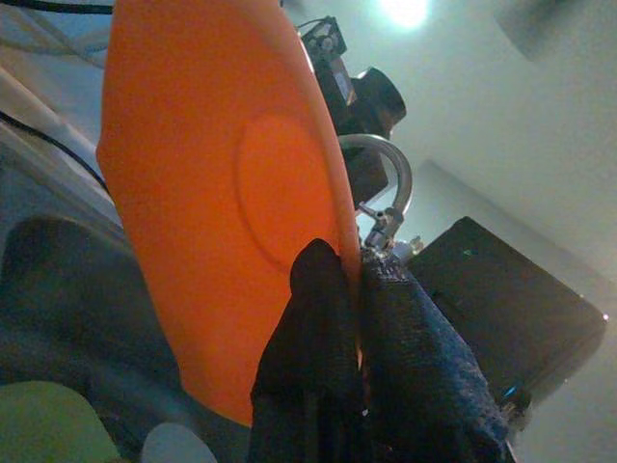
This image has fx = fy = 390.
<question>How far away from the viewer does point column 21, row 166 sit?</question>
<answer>372 millimetres.</answer>
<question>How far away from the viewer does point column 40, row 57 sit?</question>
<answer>391 millimetres.</answer>
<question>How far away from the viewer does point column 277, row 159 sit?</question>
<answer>152 millimetres.</answer>
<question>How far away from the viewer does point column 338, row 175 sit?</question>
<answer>80 millimetres.</answer>
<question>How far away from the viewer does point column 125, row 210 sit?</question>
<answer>206 millimetres.</answer>
